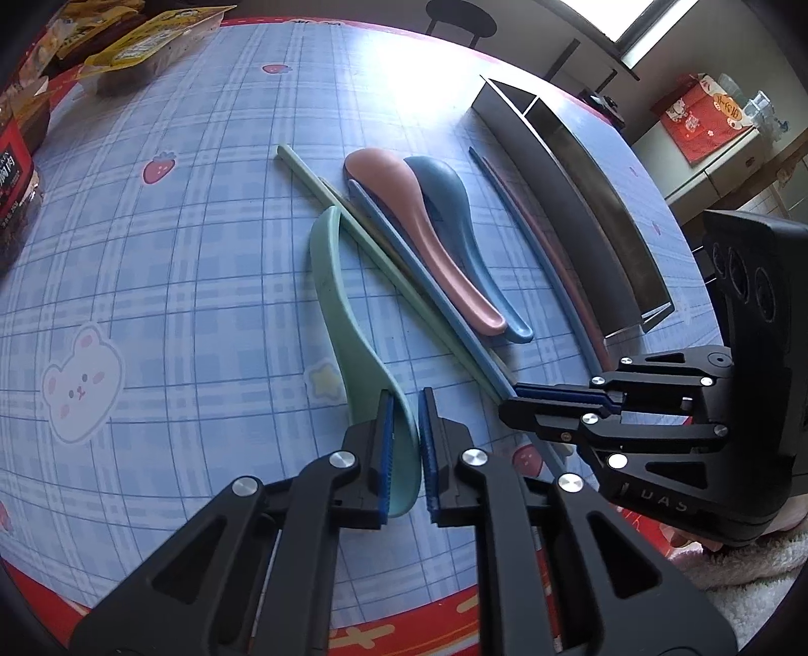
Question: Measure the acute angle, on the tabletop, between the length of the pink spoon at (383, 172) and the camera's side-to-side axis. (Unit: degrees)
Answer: 53°

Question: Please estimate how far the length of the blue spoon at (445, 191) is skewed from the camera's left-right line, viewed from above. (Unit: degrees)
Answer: 67°

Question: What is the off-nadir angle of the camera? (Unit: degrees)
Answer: 27°

